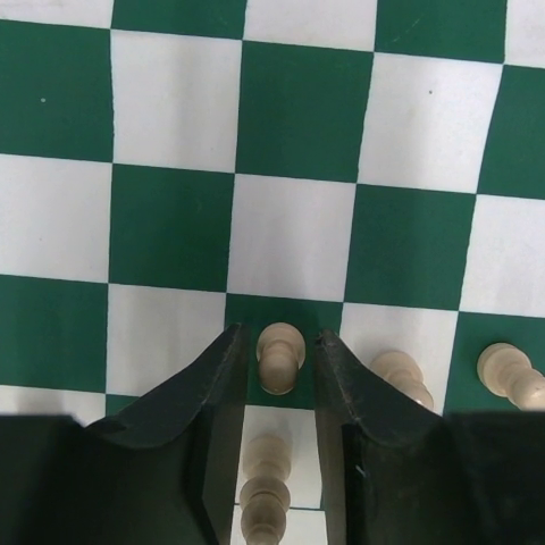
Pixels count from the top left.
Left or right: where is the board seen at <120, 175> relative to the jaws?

Left, I think.

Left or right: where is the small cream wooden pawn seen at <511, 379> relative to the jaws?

Right, I think.

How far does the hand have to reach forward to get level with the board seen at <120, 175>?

About 3.7 centimeters along the axis.

